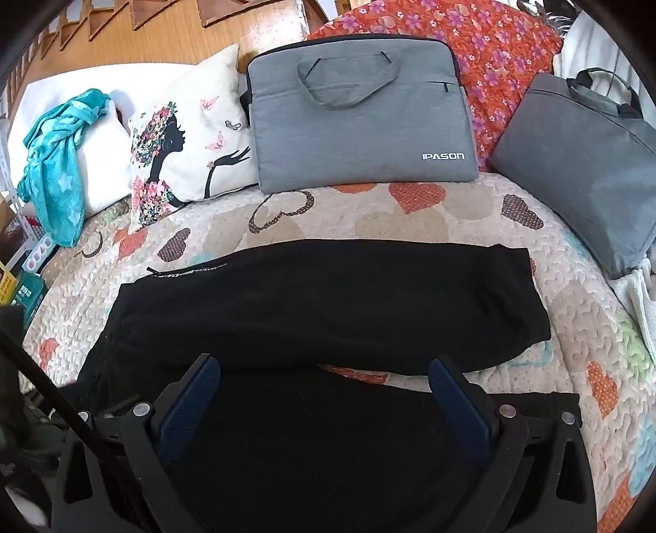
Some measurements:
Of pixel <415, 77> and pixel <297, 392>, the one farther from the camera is pixel <415, 77>.
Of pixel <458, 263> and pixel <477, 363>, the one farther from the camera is pixel <458, 263>.
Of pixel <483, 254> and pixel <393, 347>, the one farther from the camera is pixel <483, 254>.
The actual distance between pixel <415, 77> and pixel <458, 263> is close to three hundred twenty-four millimetres.
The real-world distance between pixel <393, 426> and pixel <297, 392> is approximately seventy-two millimetres.
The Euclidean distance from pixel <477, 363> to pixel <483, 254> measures one hundred nineteen millimetres.
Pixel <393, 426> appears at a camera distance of one hundred thirty-nine millimetres.
